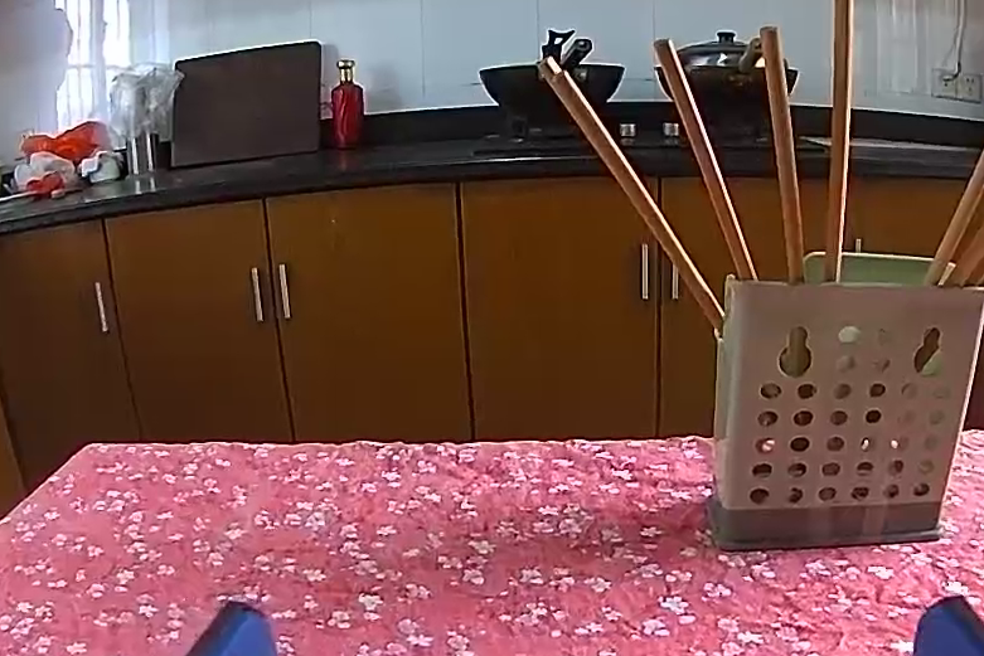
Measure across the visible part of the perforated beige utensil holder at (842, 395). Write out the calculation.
Actual size ≈ 15.2 cm
Edges: (842, 544), (858, 256)
Size in pixels = √((858 − 842)² + (544 − 256)²) = 288 px
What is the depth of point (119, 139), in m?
1.682
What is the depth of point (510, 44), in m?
1.807
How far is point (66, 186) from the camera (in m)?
1.626
